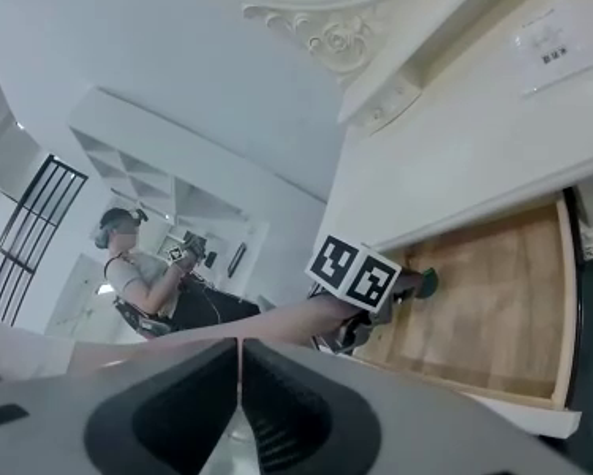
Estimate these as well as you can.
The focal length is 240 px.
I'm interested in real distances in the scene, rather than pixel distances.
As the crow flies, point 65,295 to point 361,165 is 366cm.
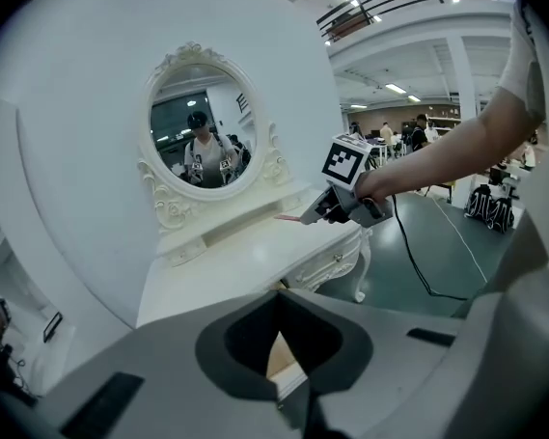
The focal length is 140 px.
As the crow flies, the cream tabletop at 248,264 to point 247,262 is 1cm.
